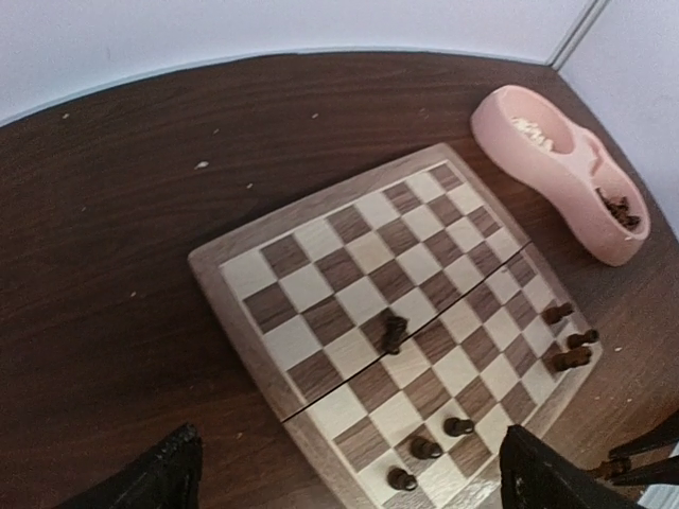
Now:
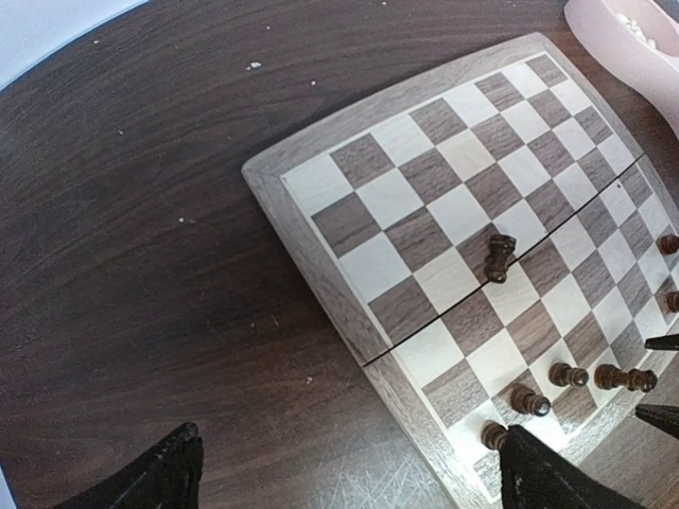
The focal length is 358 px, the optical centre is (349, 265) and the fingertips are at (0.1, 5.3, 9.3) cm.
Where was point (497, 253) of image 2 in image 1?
[392, 331]
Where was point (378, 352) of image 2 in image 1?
[295, 410]
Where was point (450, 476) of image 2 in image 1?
out of view
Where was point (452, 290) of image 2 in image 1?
[356, 360]
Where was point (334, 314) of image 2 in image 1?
[259, 379]
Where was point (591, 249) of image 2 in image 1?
[477, 325]
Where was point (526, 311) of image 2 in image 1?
[420, 376]
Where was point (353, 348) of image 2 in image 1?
[275, 407]
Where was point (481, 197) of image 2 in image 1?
[381, 286]
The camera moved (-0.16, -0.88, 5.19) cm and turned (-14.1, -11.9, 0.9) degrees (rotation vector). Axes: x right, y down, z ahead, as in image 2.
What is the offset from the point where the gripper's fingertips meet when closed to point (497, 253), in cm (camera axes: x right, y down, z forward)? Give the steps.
In image 1: (392, 331)
Lens distortion: too large to triangulate
Depth by eye ~ 19.5 cm
Right of the camera ~ 8.5 cm
Down from the camera ~ -0.7 cm
Offset = (right, down, depth) - fingertips = (8.5, -0.7, 19.5) - (0.1, 5.3, 9.3) = (8.4, -6.0, 10.2) cm
Is that point where the fingertips would close? no
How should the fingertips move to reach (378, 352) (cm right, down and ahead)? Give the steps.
In image 1: (295, 410)
Lens distortion: too large to triangulate
Depth by eye ~ 19.2 cm
Right of the camera = (x - centre x) * depth / focal length = (378 - 349) * 19.2 / 358 = 1.6 cm
Down from the camera = (y - centre y) * depth / focal length = (352 - 265) * 19.2 / 358 = 4.7 cm
Offset = (right, down, depth) - fingertips = (1.6, 4.7, 19.2) - (0.1, 5.3, 9.3) = (1.5, -0.6, 9.9) cm
Is that point where the fingertips would close? no
